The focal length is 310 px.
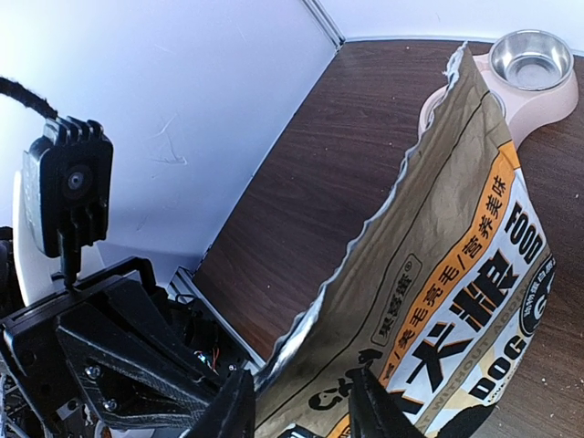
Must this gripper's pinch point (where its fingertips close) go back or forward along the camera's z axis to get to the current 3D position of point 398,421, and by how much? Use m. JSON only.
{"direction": "back", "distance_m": 0.032}

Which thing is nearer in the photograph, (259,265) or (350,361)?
(350,361)

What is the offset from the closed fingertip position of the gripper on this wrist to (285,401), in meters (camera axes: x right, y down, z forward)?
(-0.006, 0.014, 0.010)

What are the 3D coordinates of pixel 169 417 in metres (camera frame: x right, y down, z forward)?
(-0.051, 0.081, 0.100)

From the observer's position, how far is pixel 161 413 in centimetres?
10.1

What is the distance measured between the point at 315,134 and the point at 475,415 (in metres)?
0.555

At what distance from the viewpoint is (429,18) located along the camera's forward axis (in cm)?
52.5

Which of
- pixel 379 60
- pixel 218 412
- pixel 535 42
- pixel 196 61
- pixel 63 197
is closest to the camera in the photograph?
pixel 218 412

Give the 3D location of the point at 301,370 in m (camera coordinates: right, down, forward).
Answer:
(0.002, 0.054, 0.099)

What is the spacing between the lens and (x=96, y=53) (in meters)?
0.424

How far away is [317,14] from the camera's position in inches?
26.94

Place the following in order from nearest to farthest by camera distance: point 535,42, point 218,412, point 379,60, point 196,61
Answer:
point 218,412 < point 535,42 < point 196,61 < point 379,60

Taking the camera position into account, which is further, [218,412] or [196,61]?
[196,61]

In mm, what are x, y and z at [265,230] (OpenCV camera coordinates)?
(-57, 25, 578)

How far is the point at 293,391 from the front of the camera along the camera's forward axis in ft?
0.332

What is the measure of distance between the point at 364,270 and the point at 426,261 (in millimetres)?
40

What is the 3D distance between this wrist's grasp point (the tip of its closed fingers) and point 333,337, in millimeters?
19

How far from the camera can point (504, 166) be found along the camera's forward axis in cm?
12.9

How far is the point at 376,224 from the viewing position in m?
0.097

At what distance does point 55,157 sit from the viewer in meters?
0.085

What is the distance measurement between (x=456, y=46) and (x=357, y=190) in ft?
1.229

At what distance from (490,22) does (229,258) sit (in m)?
0.706

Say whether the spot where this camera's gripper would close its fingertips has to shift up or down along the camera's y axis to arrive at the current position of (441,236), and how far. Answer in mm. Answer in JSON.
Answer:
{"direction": "up", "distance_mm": 46}

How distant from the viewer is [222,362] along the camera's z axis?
0.490 metres

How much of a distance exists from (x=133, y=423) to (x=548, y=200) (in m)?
0.462

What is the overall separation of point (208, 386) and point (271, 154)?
0.607 m

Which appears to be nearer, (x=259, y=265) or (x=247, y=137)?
(x=259, y=265)
